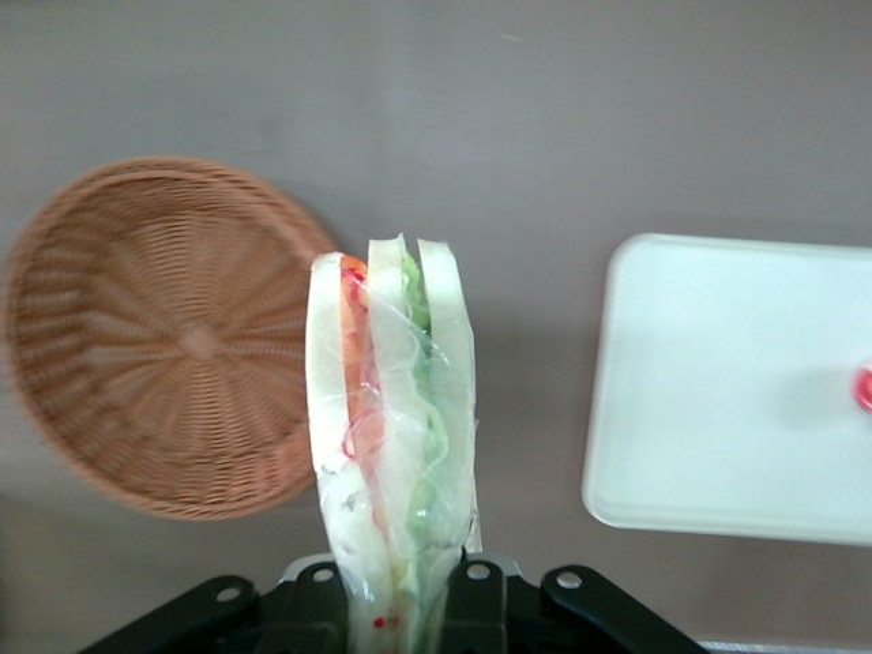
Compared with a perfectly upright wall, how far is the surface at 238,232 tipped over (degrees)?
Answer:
88 deg.
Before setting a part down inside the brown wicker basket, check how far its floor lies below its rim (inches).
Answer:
1.7 in.
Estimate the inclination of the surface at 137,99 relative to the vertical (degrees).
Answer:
90 deg.
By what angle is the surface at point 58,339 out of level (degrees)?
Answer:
54 deg.
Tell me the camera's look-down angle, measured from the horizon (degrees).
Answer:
80 deg.
